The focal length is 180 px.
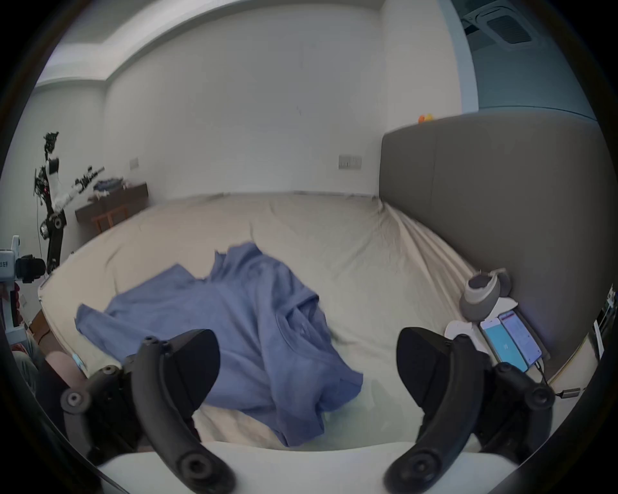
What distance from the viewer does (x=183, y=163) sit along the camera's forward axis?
1257mm

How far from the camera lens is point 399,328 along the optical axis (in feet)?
0.963

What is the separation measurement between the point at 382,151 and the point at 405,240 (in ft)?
2.548

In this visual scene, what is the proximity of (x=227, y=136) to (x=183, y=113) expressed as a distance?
0.551 meters

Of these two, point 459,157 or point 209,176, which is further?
point 209,176

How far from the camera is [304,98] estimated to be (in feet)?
3.554

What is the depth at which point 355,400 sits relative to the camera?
0.187m

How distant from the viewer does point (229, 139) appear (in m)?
1.204

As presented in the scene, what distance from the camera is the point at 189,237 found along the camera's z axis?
77.7 centimetres

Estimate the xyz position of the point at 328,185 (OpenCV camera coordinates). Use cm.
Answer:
(15.4, -48.4, 136.2)

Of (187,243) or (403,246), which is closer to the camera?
(403,246)

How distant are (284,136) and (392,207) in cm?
93.4

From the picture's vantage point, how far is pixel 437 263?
0.481m

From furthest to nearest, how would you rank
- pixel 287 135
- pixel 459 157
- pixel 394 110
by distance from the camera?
pixel 287 135
pixel 394 110
pixel 459 157

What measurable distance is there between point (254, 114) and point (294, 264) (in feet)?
4.226

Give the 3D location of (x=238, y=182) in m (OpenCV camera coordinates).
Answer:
(-0.569, -0.523, 1.352)

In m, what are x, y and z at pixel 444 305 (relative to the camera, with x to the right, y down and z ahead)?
(0.306, 0.132, 0.325)

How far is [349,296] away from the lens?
0.392 meters

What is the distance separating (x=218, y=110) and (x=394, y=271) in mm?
1653

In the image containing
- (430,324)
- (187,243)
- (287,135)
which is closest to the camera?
(430,324)

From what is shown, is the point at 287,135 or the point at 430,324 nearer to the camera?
the point at 430,324

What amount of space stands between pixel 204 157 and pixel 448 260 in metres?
1.735

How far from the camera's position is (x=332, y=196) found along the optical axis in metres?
1.391
